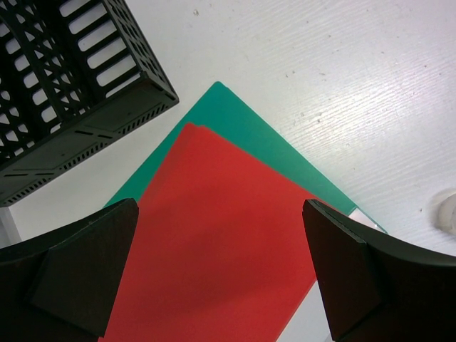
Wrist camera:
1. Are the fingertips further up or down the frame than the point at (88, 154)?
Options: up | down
down
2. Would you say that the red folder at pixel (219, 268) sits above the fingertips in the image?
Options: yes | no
no
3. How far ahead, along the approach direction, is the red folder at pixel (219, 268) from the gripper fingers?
0.026 m
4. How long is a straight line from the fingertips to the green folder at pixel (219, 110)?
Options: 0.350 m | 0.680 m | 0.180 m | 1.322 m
0.180 m
